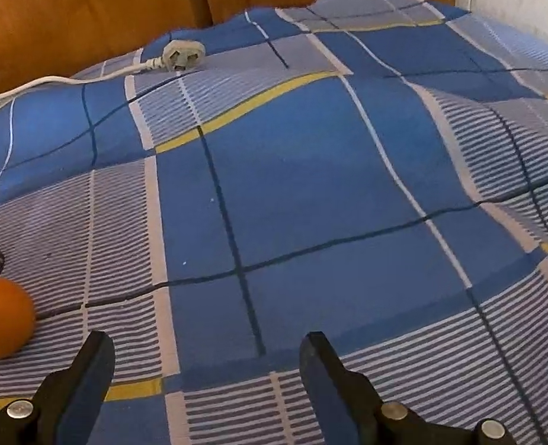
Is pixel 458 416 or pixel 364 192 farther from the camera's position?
pixel 364 192

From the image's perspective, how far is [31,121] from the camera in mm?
258

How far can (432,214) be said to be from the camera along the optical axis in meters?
0.17

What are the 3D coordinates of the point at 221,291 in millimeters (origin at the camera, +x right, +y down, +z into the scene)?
(-22, 29, 151)

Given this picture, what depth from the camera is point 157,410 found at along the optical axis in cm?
11.6

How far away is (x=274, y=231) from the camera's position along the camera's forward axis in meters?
0.17

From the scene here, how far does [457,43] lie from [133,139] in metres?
0.32

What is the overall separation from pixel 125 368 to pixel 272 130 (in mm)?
149

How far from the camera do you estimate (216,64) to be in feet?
0.94

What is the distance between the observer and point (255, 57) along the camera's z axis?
0.29 meters

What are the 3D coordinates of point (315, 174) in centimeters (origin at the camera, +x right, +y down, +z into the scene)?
(2.3, -2.6, 19.4)

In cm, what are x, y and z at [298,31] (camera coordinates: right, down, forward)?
(3.1, -18.7, 32.5)

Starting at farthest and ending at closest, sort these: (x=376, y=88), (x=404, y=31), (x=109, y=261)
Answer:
(x=404, y=31) → (x=376, y=88) → (x=109, y=261)

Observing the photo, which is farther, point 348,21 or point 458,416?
point 348,21

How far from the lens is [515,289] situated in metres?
0.14

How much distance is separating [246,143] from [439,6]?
331 millimetres

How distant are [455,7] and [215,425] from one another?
46.0 cm

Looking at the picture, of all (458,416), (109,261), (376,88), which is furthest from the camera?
(376,88)

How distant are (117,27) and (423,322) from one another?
16.04 inches

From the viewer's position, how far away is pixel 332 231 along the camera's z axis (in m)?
0.17

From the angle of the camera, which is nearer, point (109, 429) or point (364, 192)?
point (109, 429)

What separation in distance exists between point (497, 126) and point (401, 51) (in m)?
0.15

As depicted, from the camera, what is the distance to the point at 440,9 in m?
0.34
